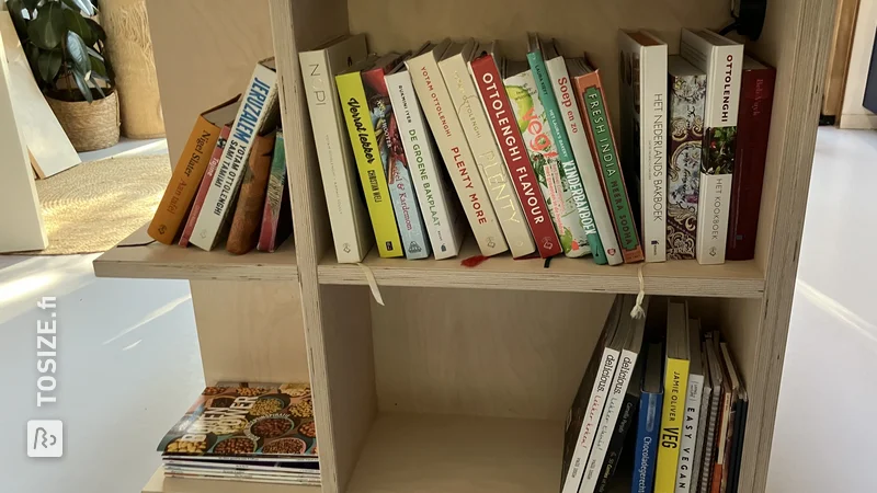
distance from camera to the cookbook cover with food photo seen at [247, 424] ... 5.7 ft.
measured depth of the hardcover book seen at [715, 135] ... 4.3 ft.
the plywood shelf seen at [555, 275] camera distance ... 4.5 ft.
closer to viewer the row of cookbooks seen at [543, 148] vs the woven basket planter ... The row of cookbooks.
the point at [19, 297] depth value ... 9.3 ft.
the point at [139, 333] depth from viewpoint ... 8.5 ft.
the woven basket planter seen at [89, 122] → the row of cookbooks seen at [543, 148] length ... 12.0 ft.
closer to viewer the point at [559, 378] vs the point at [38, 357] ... The point at [559, 378].
